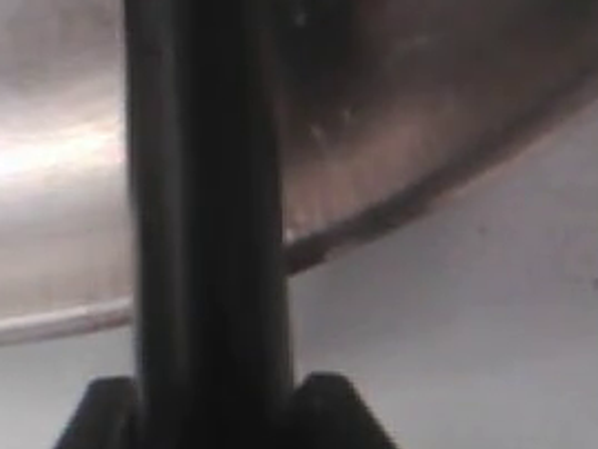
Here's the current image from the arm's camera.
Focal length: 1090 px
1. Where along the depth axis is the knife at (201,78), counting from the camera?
9.6 cm
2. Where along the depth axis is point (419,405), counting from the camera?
15.5 cm
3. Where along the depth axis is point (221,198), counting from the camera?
9.7 cm
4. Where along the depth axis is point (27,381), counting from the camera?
15.3 cm
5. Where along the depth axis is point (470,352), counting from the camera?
15.2 cm
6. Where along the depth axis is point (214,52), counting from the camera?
9.6 cm
